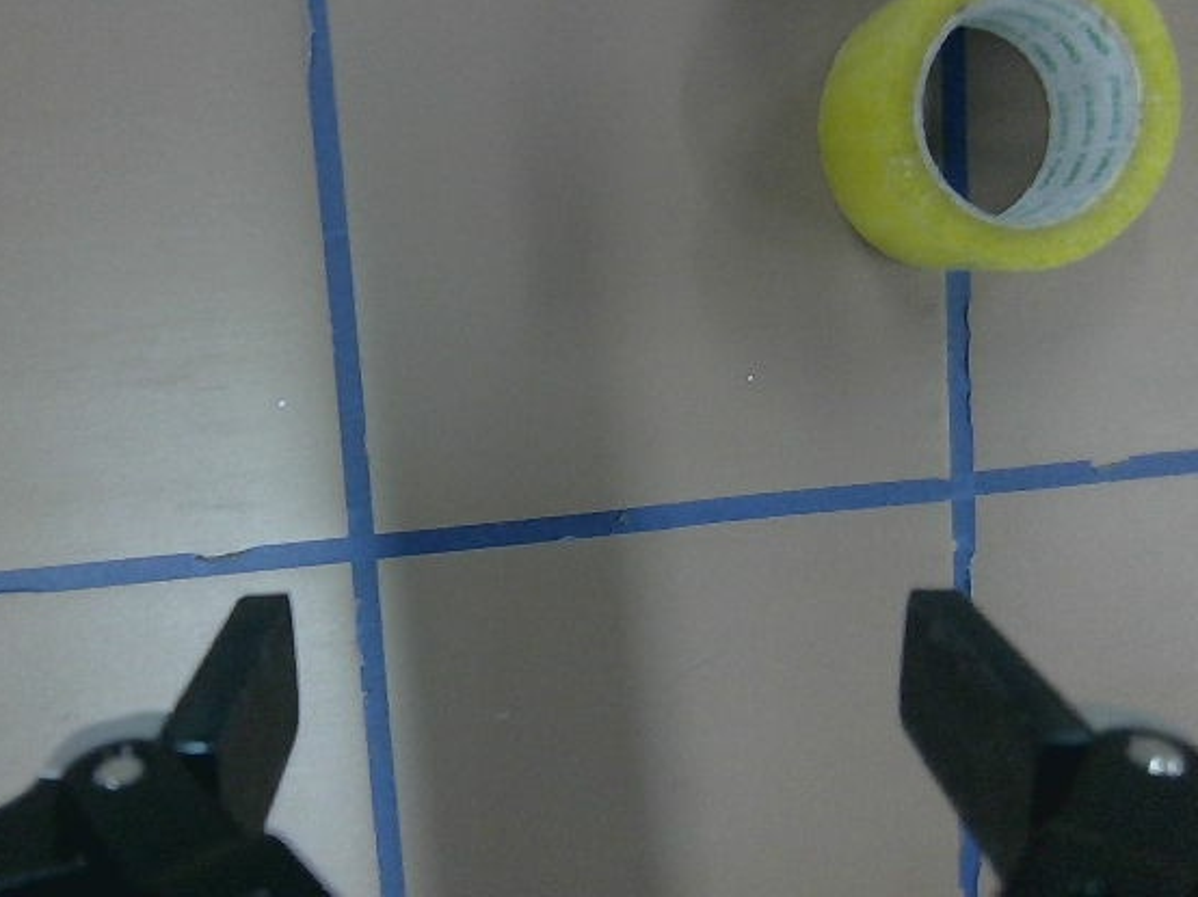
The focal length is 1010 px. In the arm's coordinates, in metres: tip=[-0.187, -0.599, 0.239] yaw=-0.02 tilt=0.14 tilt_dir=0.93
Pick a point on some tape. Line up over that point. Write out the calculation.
Tape: pixel (1090, 31)
Where the gripper would land: (517, 420)
Error right in the picture ≈ 0.199 m
Error up in the picture ≈ 0.138 m
Picture right, in the arm's axes = (cos(yaw), sin(yaw)) = (cos(-0.02), sin(-0.02)) = (1.000, -0.020)
Picture up, in the arm's axes = (-sin(yaw), cos(yaw)) = (0.020, 1.000)
Move = error right * picture right + error up * picture up = 0.199 * (1.000, -0.020) + 0.138 * (0.020, 1.000) = (0.202, 0.134) m
Goal = tip + move = (-0.187, -0.599) + (0.202, 0.134) = (0.015, -0.465) m
Length of the move = sqrt(0.202^2 + 0.134^2) = 0.242 m
Lined up before the move (within 0.02 m)? 0.242 >= 0.02, so no
